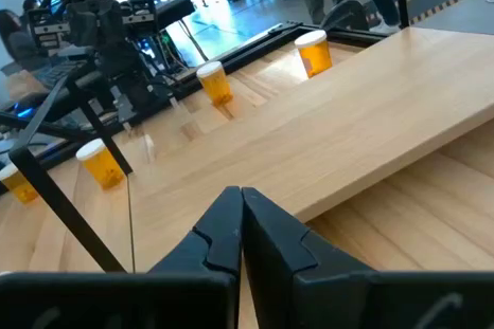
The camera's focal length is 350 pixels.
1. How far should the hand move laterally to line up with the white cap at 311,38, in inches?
Right: 5.3 in
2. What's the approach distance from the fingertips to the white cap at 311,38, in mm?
425 mm
